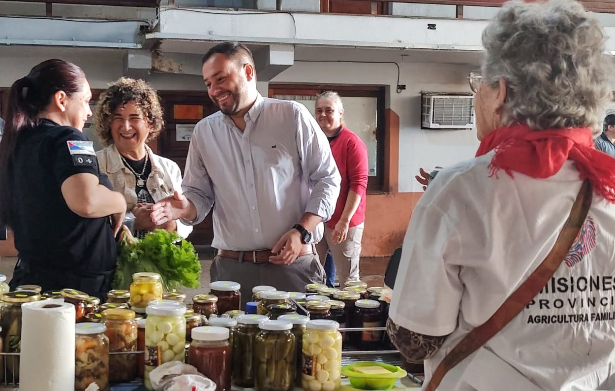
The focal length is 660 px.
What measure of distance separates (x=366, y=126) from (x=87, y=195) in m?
7.26

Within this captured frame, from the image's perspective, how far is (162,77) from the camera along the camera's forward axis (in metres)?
8.39

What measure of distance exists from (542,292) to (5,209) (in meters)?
1.85

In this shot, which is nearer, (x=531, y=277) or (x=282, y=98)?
(x=531, y=277)

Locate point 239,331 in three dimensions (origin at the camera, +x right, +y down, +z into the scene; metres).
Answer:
(-0.18, 0.36, 1.75)

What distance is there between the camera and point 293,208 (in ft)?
9.61

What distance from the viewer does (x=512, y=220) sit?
134 cm

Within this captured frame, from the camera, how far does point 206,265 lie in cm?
806

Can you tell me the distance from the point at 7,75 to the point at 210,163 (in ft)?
19.8

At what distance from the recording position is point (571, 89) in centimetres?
133

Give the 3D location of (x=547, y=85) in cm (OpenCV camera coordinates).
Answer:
(48, -22, 133)

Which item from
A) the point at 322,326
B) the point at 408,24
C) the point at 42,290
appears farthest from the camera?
the point at 408,24

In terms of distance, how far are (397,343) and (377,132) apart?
7.90 metres

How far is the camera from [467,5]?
8750 millimetres

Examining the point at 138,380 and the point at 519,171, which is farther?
the point at 138,380

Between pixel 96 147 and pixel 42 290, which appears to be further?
pixel 96 147

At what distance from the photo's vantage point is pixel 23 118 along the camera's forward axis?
7.47 feet

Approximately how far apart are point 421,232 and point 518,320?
27 centimetres

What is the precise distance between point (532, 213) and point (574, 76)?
291mm

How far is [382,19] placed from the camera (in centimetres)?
787

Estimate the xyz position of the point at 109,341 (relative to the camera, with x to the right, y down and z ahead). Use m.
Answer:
(-0.53, 0.39, 1.76)

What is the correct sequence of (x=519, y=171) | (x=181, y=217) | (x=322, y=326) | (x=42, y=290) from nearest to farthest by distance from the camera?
(x=519, y=171) < (x=322, y=326) < (x=42, y=290) < (x=181, y=217)

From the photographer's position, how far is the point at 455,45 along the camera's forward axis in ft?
26.3
